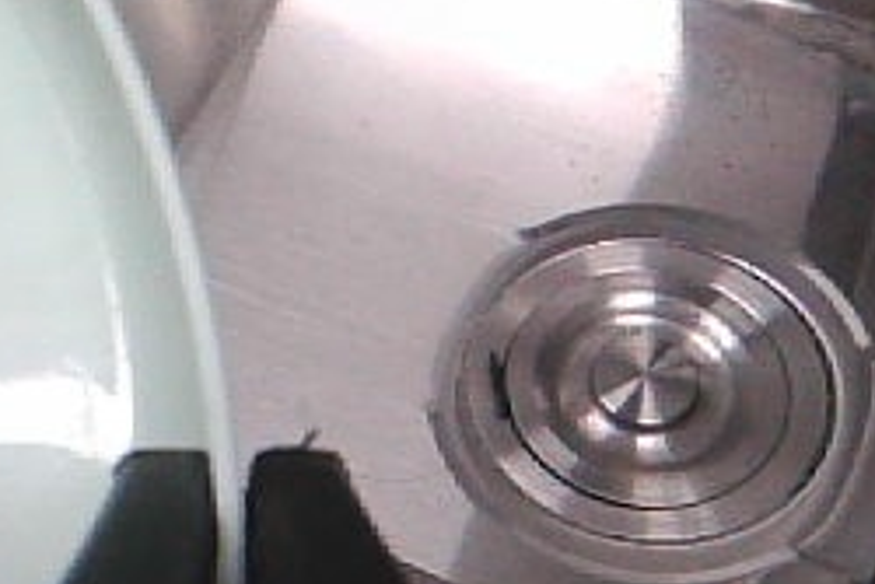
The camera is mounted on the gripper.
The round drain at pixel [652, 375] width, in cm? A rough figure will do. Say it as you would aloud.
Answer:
Thirteen centimetres.
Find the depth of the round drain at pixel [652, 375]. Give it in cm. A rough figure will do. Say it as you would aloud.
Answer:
Fifty-five centimetres.
